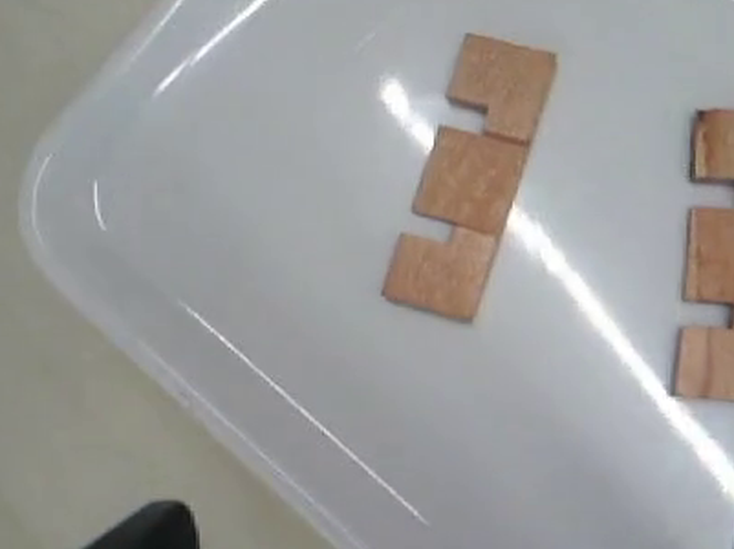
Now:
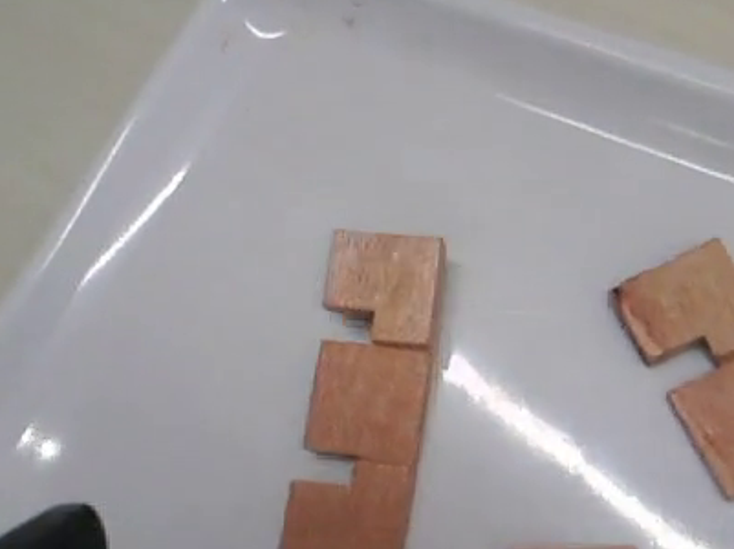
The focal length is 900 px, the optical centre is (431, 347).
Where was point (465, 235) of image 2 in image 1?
[579, 53]
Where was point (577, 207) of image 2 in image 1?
[681, 51]
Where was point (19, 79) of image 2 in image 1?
out of view
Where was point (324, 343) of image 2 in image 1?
[441, 128]
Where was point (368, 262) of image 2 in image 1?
[490, 67]
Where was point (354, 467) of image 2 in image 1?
[452, 230]
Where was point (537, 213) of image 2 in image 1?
[645, 48]
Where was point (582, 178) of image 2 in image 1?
[692, 25]
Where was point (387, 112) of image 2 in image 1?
out of view
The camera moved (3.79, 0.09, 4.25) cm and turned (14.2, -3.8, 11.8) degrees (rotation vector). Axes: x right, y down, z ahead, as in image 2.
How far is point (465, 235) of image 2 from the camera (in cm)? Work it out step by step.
In image 1: (579, 53)
Lens distortion: small
Without the rotation = (579, 53) rotated by (-14.2, 3.8, -11.8) degrees = (593, 254)
Shift in x = 593 - 465 = 128 px
Pixels from centre = 593 - 431 = 162 px
Depth = (focal length * move right - pixels from centre * move ahead) / shift = (900 * 3.79 - 162 * 4.25) / 128 = (3411 - 688.5) / 128 = 2722.5 / 128 = 21.3 cm
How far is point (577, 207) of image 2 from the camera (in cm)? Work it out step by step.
In image 1: (681, 51)
Lens distortion: small
Without the rotation = (681, 51) rotated by (-14.2, 3.8, -11.8) degrees = (689, 231)
Shift in x = 689 - 577 = 112 px
Pixels from centre = 689 - 431 = 258 px
Depth = (focal length * move right - pixels from centre * move ahead) / shift = (900 * 3.79 - 258 * 4.25) / 112 = (3411 - 1096.5) / 112 = 2314.5 / 112 = 20.7 cm
